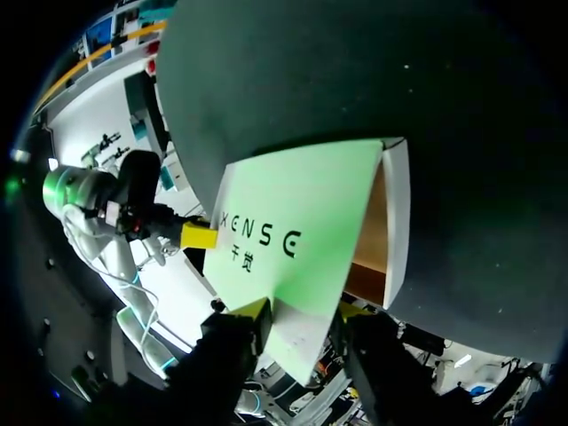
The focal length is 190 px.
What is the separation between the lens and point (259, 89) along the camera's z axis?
15.3cm

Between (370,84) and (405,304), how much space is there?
225mm

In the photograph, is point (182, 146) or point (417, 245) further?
point (182, 146)

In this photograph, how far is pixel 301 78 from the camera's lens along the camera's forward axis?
0.119 metres

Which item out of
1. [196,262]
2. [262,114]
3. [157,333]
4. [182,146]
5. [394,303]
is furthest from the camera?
[157,333]

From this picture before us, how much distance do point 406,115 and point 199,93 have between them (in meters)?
0.332

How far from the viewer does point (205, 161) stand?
0.379 m

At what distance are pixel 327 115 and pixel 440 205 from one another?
111 mm

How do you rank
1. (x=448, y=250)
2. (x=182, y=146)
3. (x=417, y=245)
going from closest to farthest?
(x=448, y=250) → (x=417, y=245) → (x=182, y=146)

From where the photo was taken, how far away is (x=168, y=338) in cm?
263.4

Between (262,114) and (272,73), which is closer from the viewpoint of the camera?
(272,73)

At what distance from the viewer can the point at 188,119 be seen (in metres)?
0.324

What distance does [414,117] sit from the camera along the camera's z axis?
8.4cm

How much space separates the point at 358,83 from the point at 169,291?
368.5 centimetres

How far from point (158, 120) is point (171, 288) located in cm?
292.9

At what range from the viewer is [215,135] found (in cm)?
27.3

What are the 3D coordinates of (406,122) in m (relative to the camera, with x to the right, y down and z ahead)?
(0.070, -0.068, 0.091)

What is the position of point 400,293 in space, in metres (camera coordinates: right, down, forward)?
(0.118, 0.074, 0.179)

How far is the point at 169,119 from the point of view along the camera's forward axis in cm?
44.3

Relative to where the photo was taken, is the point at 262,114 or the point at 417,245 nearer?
the point at 417,245

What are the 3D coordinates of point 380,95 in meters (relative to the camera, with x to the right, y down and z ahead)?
(0.055, -0.087, 0.090)

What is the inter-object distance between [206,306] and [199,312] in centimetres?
21.4

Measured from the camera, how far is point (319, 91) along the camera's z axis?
0.388 feet
